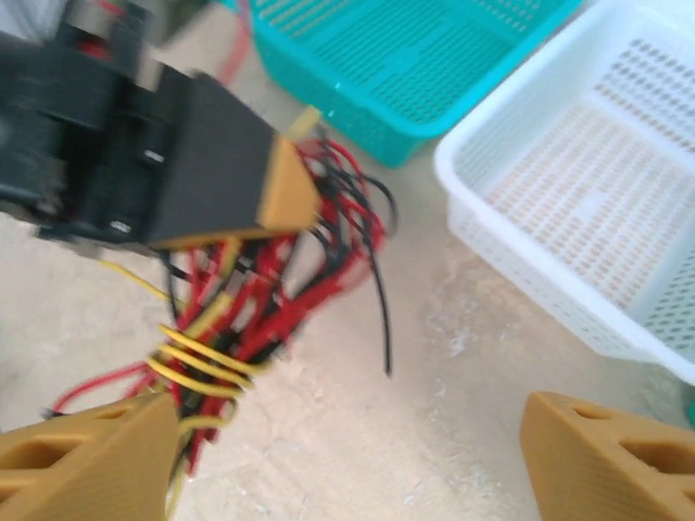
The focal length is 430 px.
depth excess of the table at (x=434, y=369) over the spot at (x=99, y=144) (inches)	9.8
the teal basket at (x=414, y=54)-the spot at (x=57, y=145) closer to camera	spot at (x=57, y=145)
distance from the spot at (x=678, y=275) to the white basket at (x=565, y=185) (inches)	5.3
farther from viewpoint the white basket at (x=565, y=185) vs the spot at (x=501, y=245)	white basket at (x=565, y=185)
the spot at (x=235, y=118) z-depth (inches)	5.8
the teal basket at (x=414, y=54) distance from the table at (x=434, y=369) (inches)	14.9
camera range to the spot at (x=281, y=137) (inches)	6.2
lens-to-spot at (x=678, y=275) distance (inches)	16.0
